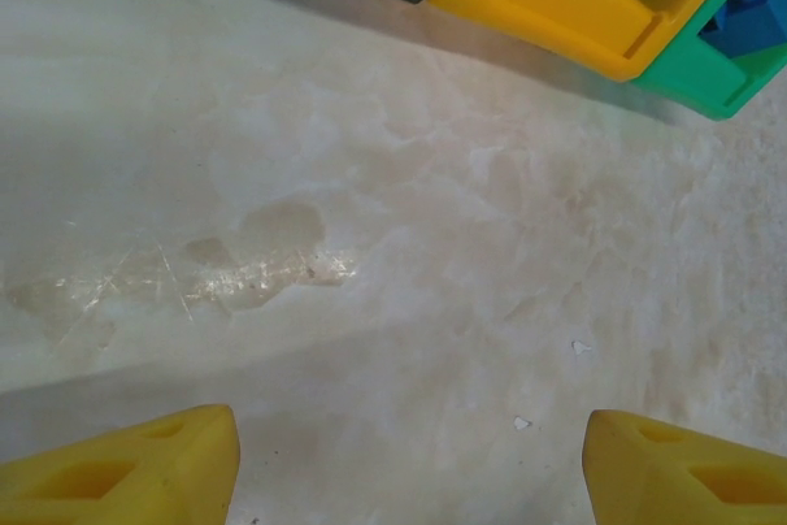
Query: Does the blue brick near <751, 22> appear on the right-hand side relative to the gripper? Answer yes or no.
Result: yes
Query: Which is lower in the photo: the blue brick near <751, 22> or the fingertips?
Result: In the photo, the fingertips appear lower than the blue brick near <751, 22>.
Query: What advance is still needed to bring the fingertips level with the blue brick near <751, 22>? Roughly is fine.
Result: 8 in in the pointing direction.
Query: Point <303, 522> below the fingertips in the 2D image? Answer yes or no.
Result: Yes.
